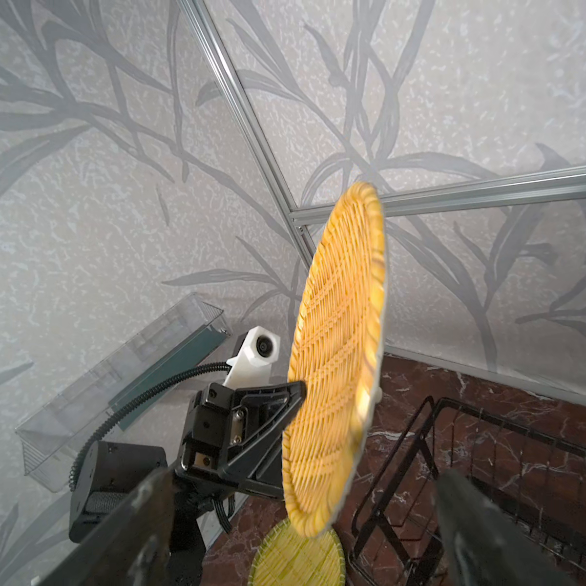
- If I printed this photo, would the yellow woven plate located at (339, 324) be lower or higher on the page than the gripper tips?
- Higher
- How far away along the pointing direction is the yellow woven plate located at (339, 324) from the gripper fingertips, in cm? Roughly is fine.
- About 12 cm
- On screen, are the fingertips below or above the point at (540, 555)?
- Above
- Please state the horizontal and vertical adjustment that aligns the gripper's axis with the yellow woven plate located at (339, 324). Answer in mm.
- 23 mm right / 21 mm down
